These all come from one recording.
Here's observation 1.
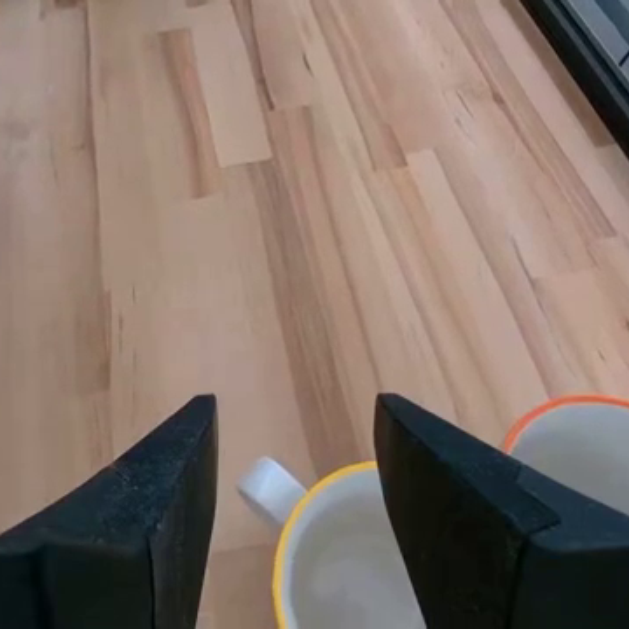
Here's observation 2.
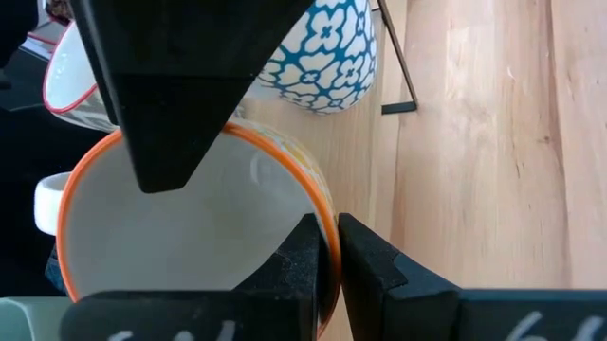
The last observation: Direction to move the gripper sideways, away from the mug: right.
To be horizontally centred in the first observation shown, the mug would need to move left.
